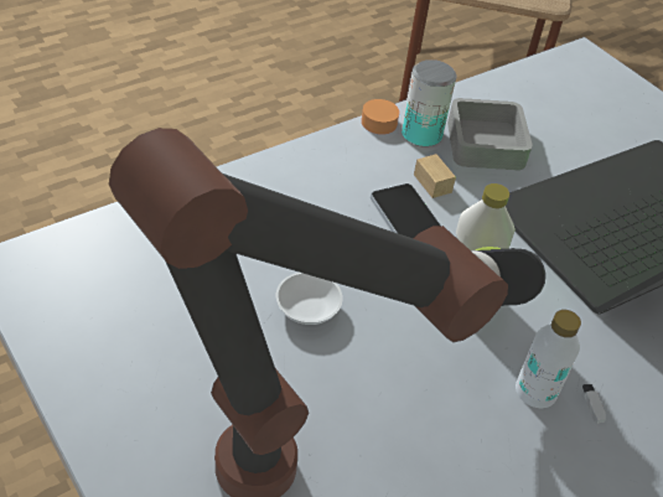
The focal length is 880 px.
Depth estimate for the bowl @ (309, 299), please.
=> 113.2 centimeters
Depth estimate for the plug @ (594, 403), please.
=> 105.3 centimeters
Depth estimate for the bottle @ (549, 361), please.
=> 99.2 centimeters
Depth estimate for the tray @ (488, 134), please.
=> 140.7 centimeters
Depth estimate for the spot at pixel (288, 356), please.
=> 107.2 centimeters
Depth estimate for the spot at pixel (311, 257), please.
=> 64.6 centimeters
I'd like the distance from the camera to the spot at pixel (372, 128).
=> 138.2 centimeters
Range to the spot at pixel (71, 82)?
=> 274.4 centimeters
